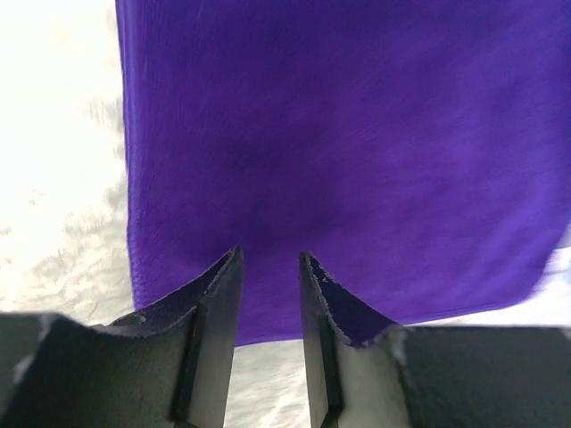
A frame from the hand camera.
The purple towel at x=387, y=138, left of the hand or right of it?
Pretty sure it's right.

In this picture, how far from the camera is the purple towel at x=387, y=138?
Depth: 0.168 m.

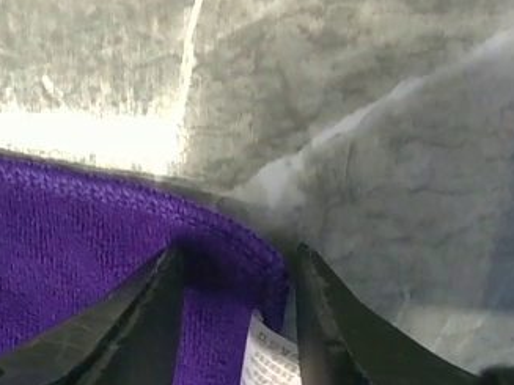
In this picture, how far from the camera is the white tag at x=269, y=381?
Depth: 0.146 m.

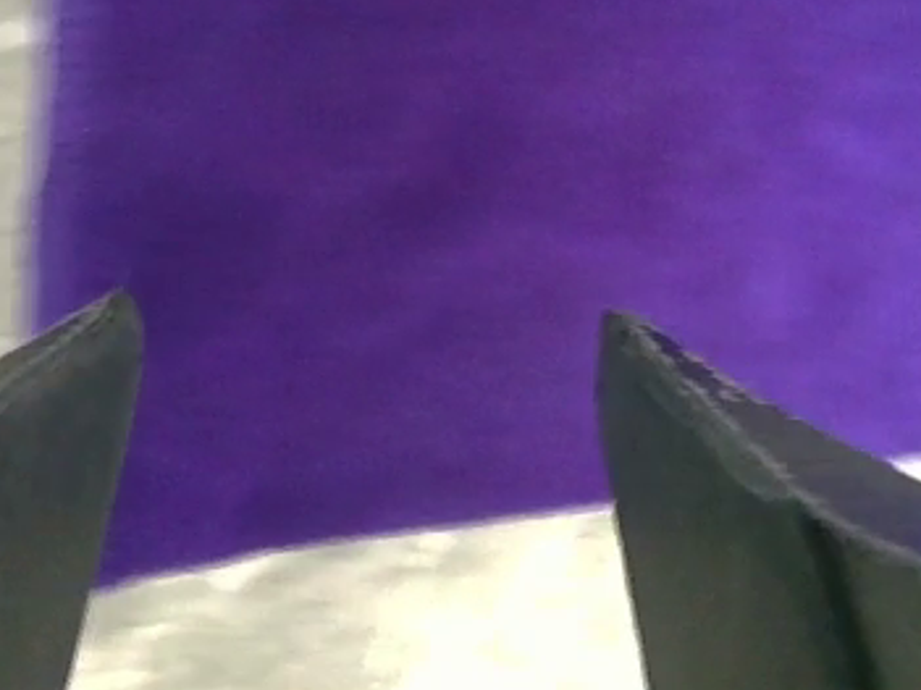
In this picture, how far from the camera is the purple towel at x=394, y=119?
Depth: 0.213 m.

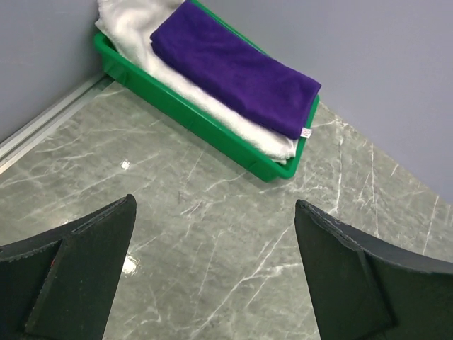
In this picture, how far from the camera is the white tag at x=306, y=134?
Depth: 0.490 m.

